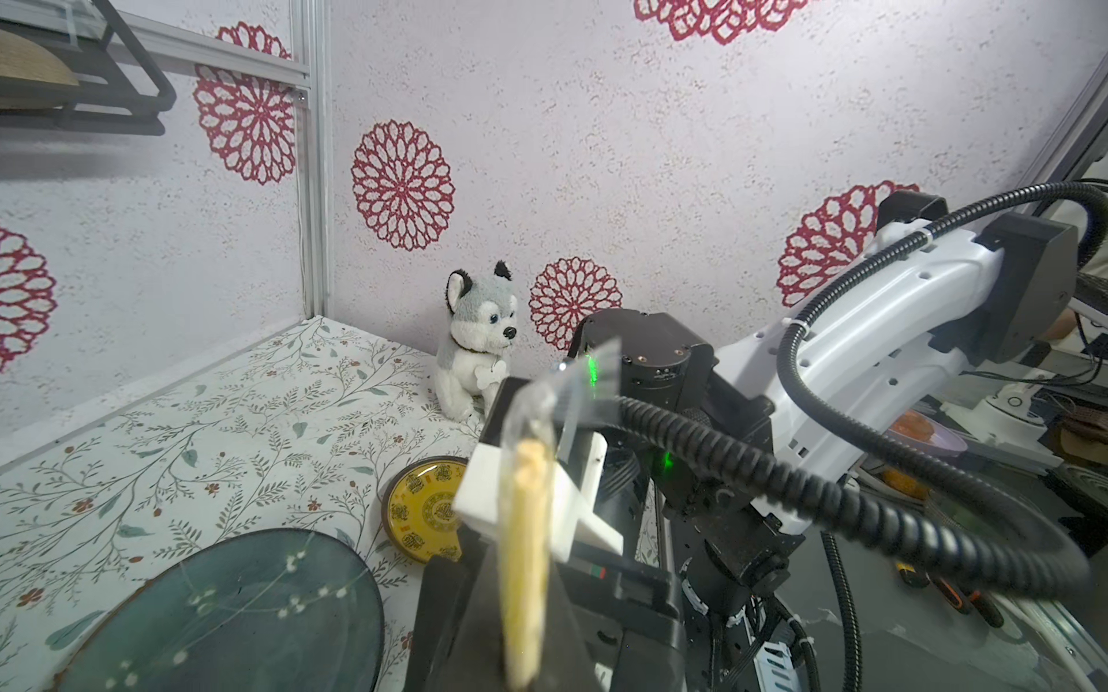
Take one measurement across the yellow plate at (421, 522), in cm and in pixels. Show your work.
Physical span: about 13.1 cm
Edge pixels: (419, 561), (425, 459)
Apparent span = sqrt((425 - 419)^2 + (561 - 459)^2) = 102 px
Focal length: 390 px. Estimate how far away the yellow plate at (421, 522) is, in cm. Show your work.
Depth = focal length * physical span / apparent span = 390 * 13.1 / 102 = 50.1 cm
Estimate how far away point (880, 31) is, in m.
0.471
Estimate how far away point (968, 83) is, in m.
0.467
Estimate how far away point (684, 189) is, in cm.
59.1
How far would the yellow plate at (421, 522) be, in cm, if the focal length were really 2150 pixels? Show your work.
Depth = focal length * physical span / apparent span = 2150 * 13.1 / 102 = 276.1 cm
